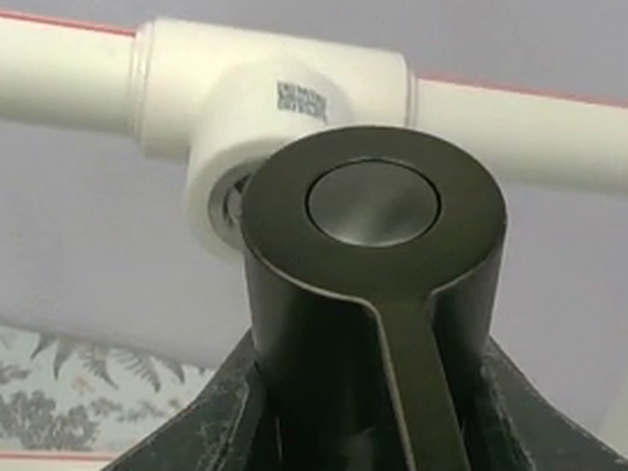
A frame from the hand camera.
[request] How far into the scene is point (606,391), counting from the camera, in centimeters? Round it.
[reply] 67cm
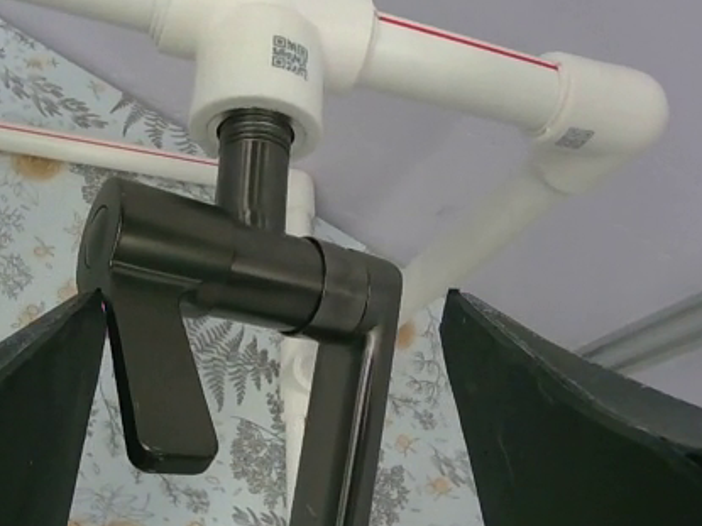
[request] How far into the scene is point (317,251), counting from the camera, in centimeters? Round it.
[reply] 17cm
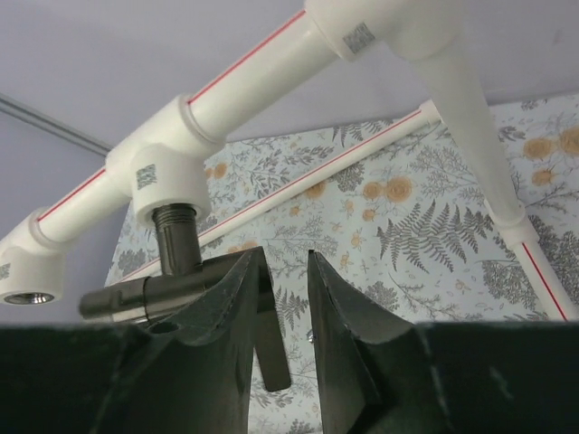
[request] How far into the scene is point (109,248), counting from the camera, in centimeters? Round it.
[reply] 98cm
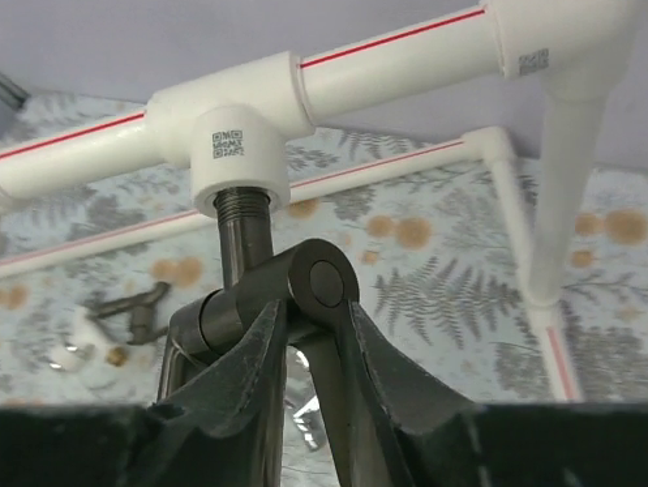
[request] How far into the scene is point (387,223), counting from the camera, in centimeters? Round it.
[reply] 60cm
